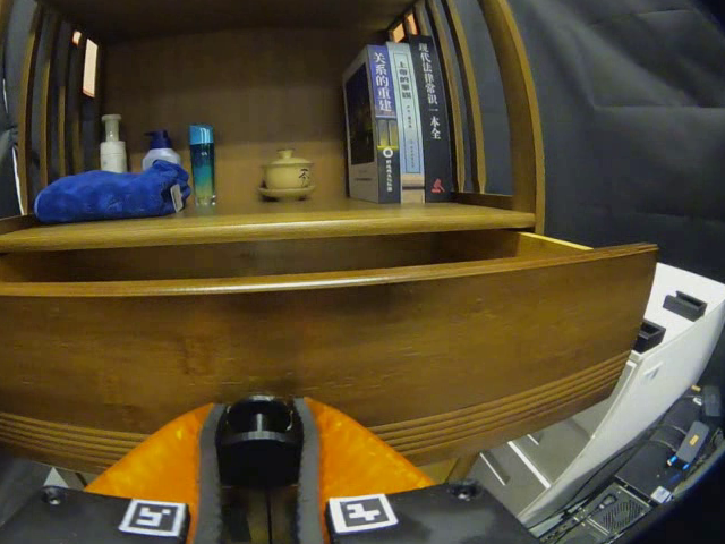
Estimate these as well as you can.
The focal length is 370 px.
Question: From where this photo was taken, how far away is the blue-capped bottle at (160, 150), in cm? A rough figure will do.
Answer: The camera is 51 centimeters from the blue-capped bottle at (160, 150).

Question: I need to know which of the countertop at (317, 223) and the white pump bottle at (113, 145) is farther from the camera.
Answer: The white pump bottle is more distant.

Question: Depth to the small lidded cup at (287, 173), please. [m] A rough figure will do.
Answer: I'd say 0.54 meters.

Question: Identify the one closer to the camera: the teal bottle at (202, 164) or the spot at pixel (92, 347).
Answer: Going with the spot at pixel (92, 347).

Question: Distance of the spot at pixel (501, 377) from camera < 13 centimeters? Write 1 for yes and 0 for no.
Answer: 0

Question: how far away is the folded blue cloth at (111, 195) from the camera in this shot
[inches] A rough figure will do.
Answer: That's 14 inches.

